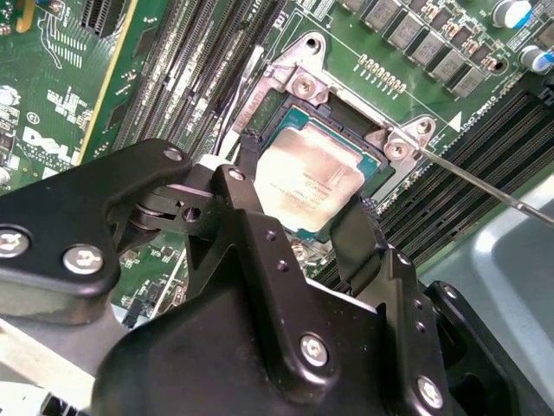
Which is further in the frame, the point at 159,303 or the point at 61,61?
the point at 159,303

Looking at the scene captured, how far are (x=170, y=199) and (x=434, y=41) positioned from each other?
10.1 cm

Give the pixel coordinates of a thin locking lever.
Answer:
(485,185)

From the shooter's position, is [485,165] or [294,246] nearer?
[485,165]

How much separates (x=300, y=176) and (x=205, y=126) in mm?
44

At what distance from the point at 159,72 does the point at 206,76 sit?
0.018 meters

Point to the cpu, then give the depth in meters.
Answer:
(316,178), 0.146 meters

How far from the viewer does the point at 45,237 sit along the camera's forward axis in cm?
6.0

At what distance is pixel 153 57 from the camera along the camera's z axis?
0.125m

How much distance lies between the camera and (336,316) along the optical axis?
8.1 cm

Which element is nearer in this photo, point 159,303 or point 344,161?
point 344,161

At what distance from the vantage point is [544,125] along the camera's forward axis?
0.440ft

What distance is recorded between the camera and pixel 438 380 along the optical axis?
7.0 centimetres

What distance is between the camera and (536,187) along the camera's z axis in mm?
155

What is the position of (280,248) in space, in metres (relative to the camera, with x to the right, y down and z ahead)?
(0.001, 0.010, 0.081)

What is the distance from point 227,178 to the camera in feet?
0.344

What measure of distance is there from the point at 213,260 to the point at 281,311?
0.119 feet

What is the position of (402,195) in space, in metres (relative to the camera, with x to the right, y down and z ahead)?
(0.059, -0.005, 0.160)

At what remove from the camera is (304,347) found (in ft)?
0.198
